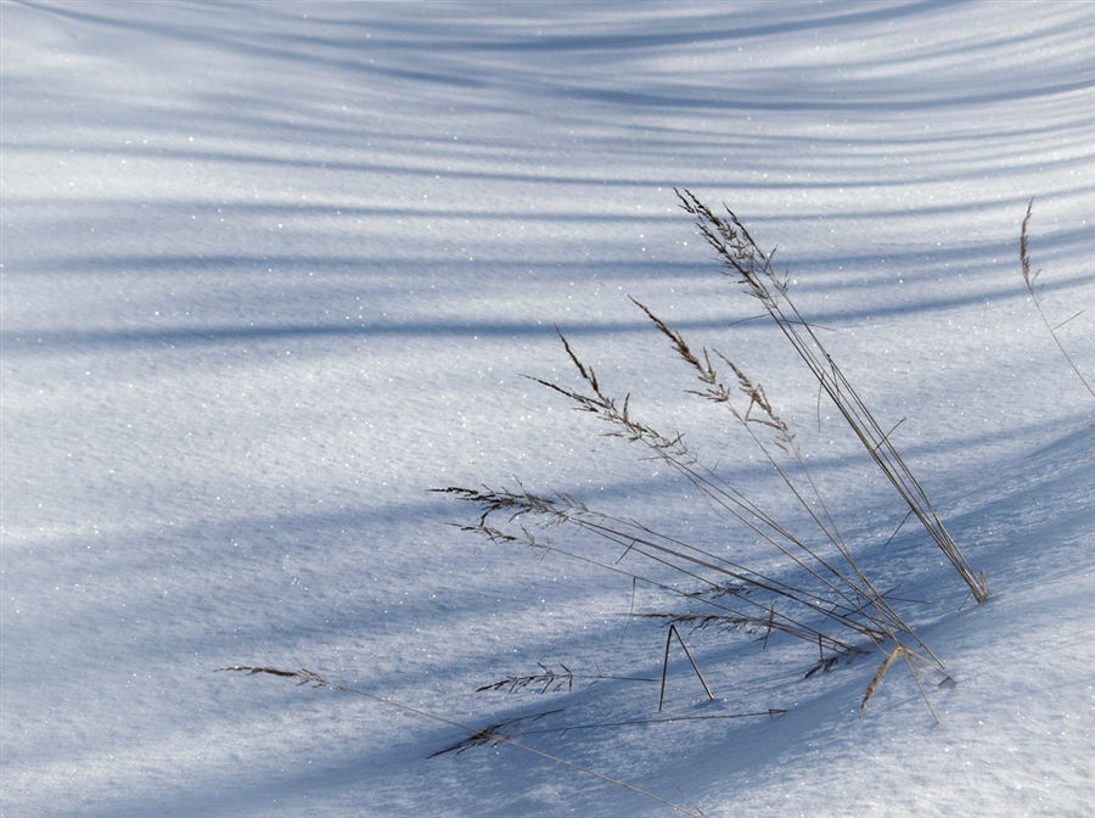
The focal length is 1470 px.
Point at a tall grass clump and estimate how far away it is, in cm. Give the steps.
Position in the image: (714, 570)
Opposite edges: (563, 336), (948, 677)
Size in the image = √((948 − 563)² + (677 − 336)²) = 514 px
True size ≈ 55.0 cm
Depth = focal length × true size ÷ size in the image = 1470 × 55.0 ÷ 514 = 157.3 cm
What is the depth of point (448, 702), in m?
1.506
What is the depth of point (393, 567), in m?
1.681
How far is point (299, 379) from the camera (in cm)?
200.5
